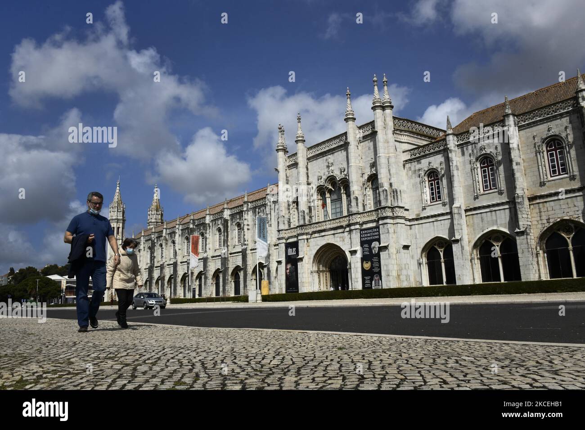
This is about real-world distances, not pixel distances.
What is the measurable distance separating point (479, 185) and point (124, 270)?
25.4 meters

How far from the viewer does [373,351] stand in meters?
5.45

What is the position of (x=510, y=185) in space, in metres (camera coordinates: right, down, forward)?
(13.45, -1.79, 27.31)

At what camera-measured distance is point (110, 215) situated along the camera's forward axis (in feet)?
252

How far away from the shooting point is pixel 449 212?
30.2 m

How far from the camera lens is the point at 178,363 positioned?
4590 millimetres

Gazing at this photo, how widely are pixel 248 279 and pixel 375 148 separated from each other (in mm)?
20896

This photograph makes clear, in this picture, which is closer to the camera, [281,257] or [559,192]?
[559,192]

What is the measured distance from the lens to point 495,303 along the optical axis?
58.0 ft

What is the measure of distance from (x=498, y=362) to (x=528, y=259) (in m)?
23.8

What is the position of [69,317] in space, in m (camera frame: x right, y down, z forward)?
(-8.70, 4.00, 17.23)

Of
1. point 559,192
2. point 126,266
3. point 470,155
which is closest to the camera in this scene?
point 126,266

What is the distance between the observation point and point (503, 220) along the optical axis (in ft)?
89.8

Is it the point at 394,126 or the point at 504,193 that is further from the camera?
the point at 394,126

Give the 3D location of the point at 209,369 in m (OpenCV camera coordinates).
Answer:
(-0.80, 1.48, 4.24)

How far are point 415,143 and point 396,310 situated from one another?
21.4m

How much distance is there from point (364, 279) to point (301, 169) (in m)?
12.4

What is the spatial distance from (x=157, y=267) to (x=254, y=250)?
77.7ft

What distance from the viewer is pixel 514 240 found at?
87.8 feet

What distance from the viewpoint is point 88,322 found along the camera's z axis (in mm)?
9367

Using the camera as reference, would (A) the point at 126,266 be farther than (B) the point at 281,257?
No

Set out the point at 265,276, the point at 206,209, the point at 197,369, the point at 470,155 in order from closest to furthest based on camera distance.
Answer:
the point at 197,369
the point at 470,155
the point at 265,276
the point at 206,209

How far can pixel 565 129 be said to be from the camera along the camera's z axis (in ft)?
82.9
